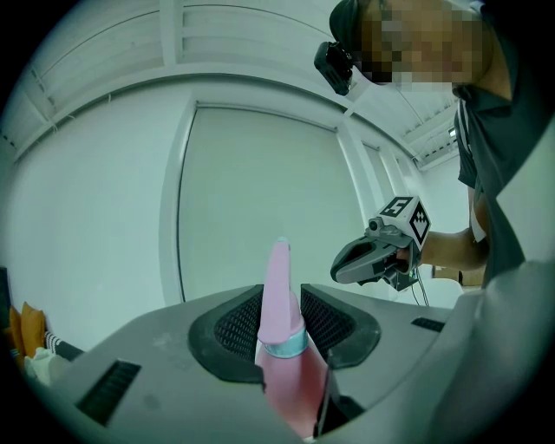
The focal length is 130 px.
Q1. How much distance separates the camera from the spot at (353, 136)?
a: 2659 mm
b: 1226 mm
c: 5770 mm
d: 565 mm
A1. b

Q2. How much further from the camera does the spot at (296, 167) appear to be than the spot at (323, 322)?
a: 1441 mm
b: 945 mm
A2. b

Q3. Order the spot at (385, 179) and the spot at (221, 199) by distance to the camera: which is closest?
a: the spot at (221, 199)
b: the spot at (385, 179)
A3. a

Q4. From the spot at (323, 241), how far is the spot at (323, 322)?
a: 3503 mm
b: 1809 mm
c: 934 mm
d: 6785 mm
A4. c

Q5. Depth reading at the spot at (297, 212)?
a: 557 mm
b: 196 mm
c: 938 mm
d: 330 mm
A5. c

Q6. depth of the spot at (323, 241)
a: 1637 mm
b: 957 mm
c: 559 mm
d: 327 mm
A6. b

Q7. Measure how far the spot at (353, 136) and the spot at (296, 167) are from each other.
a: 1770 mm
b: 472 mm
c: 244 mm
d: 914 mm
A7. d

